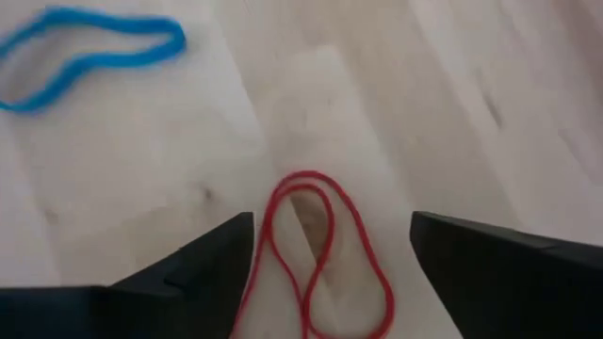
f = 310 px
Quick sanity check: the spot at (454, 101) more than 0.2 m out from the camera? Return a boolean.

False

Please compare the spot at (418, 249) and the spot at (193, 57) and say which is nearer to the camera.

The spot at (418, 249)

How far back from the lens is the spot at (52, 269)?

Roughly 0.110 m

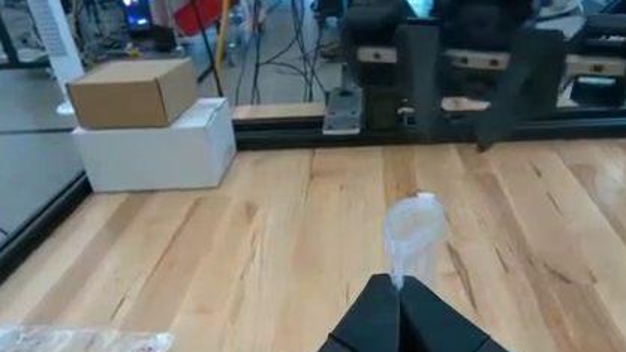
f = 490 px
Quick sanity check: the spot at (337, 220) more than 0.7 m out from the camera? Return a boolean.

False

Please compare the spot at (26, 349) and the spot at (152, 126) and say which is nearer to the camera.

The spot at (26, 349)

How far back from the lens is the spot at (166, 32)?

Roughly 3.734 m

